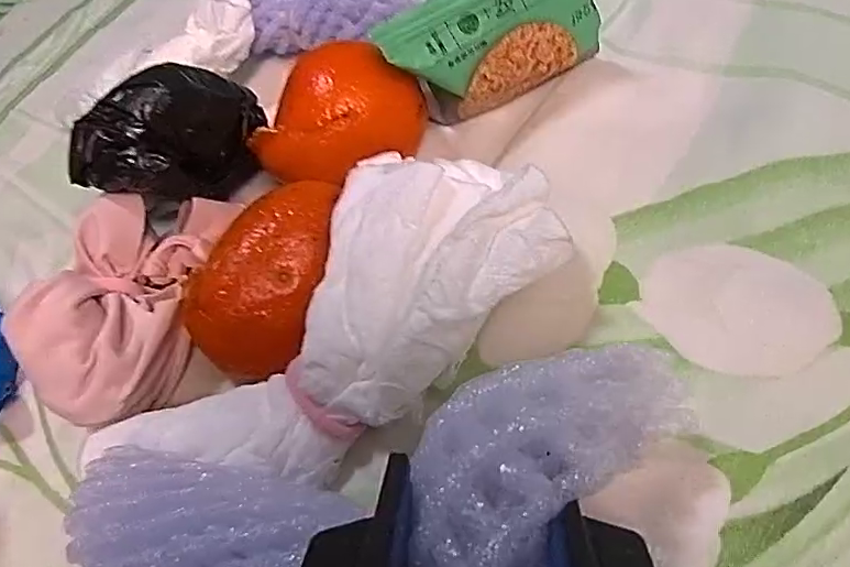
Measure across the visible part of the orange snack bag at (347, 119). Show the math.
True size: about 4.3 cm
Edge pixels: (311, 179), (384, 59)
Apparent size = sqrt((384 - 311)^2 + (179 - 59)^2) = 140 px
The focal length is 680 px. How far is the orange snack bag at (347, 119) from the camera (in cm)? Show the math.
Depth = focal length * true size / apparent size = 680 * 4.3 / 140 = 20.9 cm
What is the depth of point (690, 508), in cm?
13.8
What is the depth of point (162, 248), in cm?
19.2
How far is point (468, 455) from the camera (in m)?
0.111
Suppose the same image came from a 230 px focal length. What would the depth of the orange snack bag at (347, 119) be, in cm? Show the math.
Depth = focal length * true size / apparent size = 230 * 4.3 / 140 = 7.1 cm
